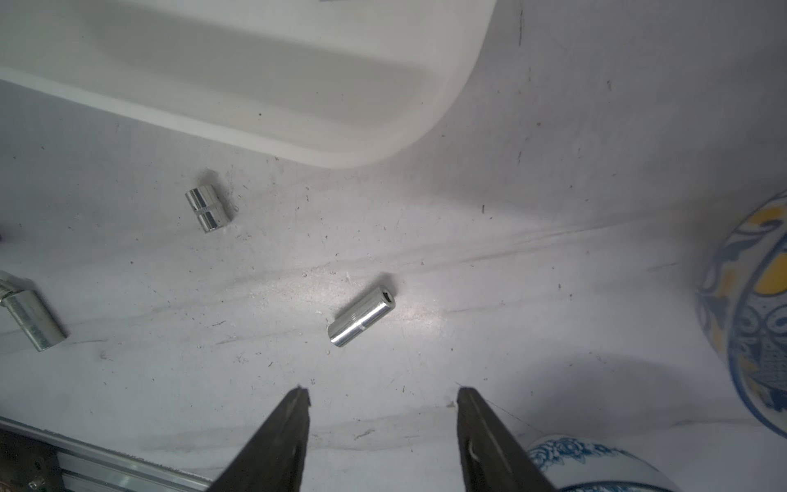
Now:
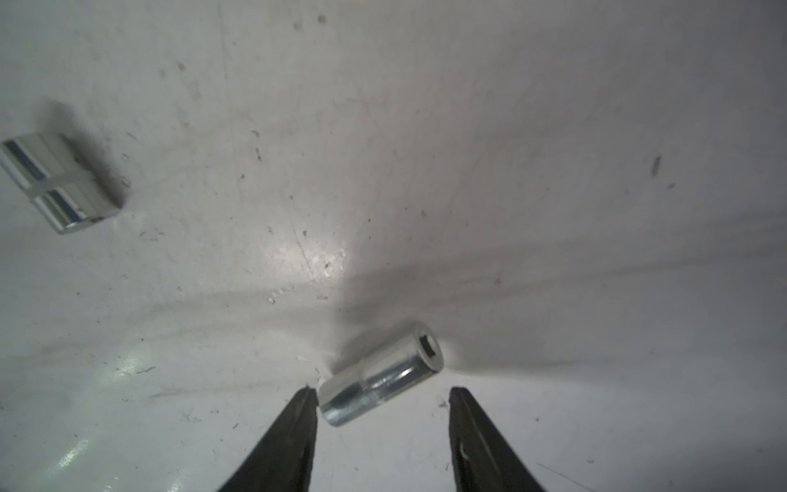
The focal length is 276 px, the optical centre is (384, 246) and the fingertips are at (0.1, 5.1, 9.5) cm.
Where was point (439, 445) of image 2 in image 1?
[398, 372]
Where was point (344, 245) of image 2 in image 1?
[346, 244]
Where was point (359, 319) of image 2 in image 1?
[352, 285]
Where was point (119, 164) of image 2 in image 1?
[235, 199]
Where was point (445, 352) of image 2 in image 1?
[398, 304]
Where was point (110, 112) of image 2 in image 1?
[237, 176]
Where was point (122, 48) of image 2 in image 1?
[250, 150]
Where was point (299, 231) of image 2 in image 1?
[323, 235]
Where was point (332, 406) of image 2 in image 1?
[335, 335]
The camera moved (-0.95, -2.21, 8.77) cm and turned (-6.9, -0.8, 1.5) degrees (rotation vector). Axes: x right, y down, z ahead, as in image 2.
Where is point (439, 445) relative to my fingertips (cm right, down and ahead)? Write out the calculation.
Match in image 1: (398, 372)
Lens distortion: small
Without the rotation = (398, 372) rotated by (6.9, 0.8, -1.5) degrees = (404, 333)
Parallax in y = 333 - 445 = -112 px
Pixels from centre = 333 - 246 = 87 px
Depth = (focal length * move down - pixels from centre * move ahead) / parallax = (276 * (-2.21) - 87 * 8.77) / (-112) = (-609.96 - 762.99) / (-112) = -1372.95 / (-112) = 12.3 cm
Right of the camera: about 2.4 cm
Down from the camera: about 8.3 cm
From the fingertips = (right, down, depth) - fingertips = (2.4, 8.3, 12.3) - (0.1, 5.1, 9.5) = (2.3, 3.2, 2.8) cm
Between the fingers? no
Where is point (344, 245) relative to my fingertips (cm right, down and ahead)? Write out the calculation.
Match in image 1: (346, 244)
Lens distortion: small
Without the rotation = (346, 244) rotated by (6.9, 0.8, -1.5) degrees = (349, 212)
Parallax in y = 212 - 245 = -33 px
Pixels from centre = 212 - 246 = -34 px
Depth = (focal length * move down - pixels from centre * move ahead) / parallax = (276 * (-2.21) - (-34) * 8.77) / (-33) = (-609.96 - (-298.18)) / (-33) = -311.78 / (-33) = 9.4 cm
Right of the camera = (x - centre x) * depth / focal length = (344 - 384) * 9.4 / 276 = -1.4 cm
Down from the camera = (y - centre y) * depth / focal length = (245 - 246) * 9.4 / 276 = 0.0 cm
From the fingertips = (right, down, depth) - fingertips = (-1.4, 0.0, 9.4) - (0.1, 5.1, 9.5) = (-1.5, -5.1, -0.1) cm
Between the fingers? no
